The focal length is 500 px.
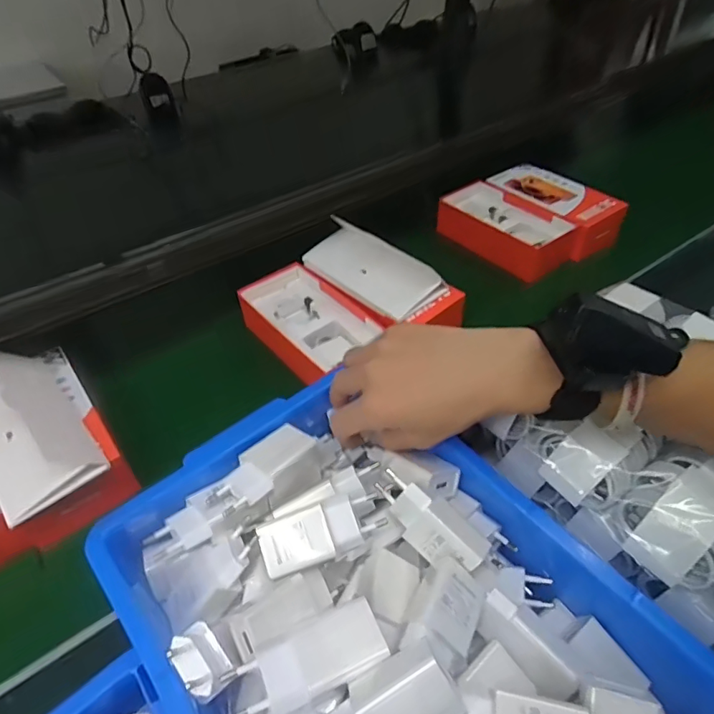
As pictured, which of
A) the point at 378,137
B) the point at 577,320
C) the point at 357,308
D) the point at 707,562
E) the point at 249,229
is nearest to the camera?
the point at 577,320

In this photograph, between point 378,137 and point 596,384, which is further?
point 378,137

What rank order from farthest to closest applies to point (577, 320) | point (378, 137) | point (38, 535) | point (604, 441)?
point (378, 137)
point (38, 535)
point (604, 441)
point (577, 320)

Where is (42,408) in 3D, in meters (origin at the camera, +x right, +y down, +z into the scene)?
(-0.282, 0.047, 0.445)

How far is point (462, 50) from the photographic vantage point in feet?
4.444

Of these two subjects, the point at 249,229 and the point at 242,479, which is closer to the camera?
the point at 242,479

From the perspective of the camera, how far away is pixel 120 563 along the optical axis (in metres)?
0.317

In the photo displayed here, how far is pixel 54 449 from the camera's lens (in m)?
0.414

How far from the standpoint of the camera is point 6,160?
1009 millimetres

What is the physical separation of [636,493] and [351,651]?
8.38 inches

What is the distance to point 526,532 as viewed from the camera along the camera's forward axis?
34.4 centimetres

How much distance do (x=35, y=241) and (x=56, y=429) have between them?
80.9 cm

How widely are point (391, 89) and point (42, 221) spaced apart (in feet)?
3.268

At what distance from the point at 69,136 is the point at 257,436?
0.993 m

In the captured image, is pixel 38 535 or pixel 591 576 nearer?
pixel 591 576

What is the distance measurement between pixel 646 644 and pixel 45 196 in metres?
1.220

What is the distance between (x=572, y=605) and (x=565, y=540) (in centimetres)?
5.7

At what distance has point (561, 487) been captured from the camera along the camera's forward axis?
36.0 cm

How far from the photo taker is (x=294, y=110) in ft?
3.244

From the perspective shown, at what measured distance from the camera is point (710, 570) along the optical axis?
0.989ft

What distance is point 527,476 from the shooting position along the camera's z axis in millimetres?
387

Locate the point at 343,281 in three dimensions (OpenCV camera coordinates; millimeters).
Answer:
(-15, -87, 572)

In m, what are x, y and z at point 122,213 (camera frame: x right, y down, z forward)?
(-0.511, -0.313, 1.081)
